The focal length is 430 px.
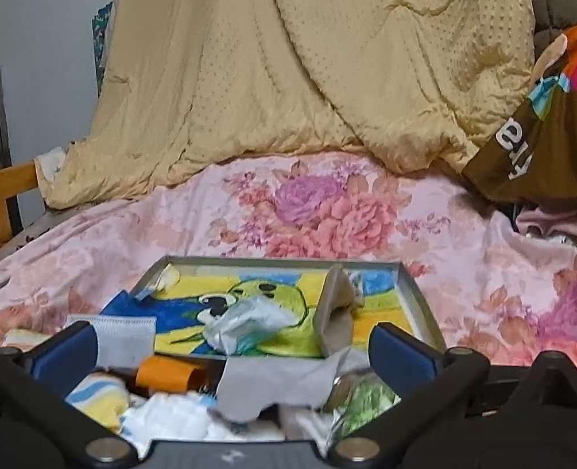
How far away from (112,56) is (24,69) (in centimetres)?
53.7

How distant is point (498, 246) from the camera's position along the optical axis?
610 mm

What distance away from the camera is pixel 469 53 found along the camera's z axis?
81.2 cm

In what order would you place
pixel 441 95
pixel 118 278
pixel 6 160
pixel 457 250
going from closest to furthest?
pixel 118 278 < pixel 457 250 < pixel 441 95 < pixel 6 160

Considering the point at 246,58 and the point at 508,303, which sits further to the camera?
the point at 246,58

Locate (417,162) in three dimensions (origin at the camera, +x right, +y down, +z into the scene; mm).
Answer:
(246, -133, 772)

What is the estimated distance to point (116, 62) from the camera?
1.137 meters

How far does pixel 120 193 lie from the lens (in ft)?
2.751

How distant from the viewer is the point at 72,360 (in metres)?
0.105

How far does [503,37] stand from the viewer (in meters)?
0.718

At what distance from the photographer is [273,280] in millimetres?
615

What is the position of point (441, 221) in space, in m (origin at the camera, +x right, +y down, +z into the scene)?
(0.273, -0.021, 0.723)

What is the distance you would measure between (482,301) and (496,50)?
0.537 meters

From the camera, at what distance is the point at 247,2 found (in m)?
1.026

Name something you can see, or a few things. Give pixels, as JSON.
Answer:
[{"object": "sock", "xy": [335, 318]}, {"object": "grey cloth", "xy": [274, 384]}]

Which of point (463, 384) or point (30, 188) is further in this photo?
point (30, 188)

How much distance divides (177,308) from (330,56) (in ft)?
2.387

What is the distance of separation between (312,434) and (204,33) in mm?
1015
